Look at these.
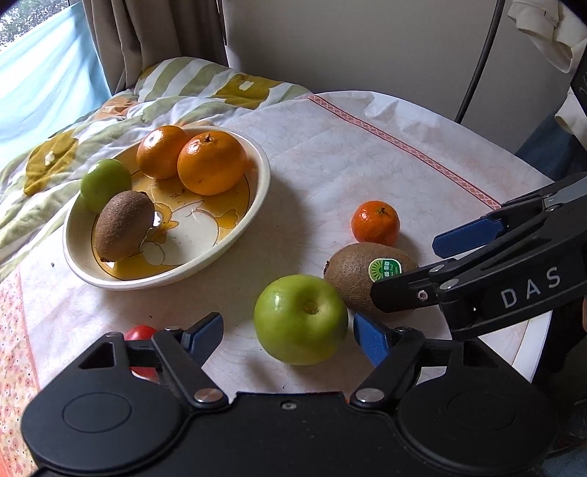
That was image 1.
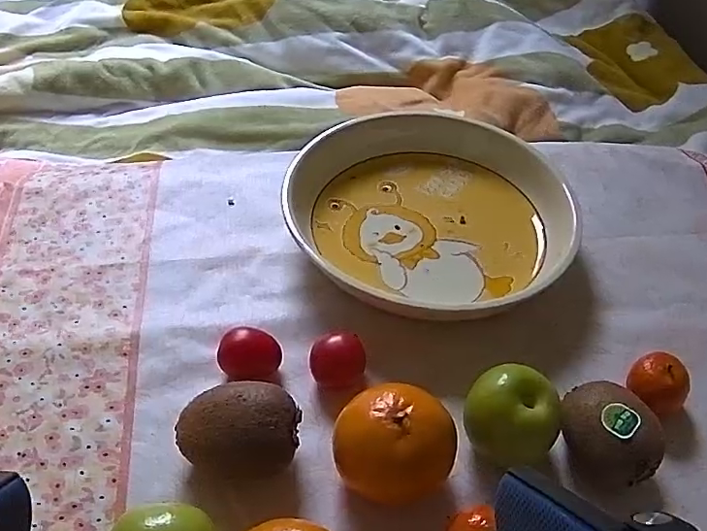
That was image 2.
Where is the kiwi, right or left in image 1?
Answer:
left
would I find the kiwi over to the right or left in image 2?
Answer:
left
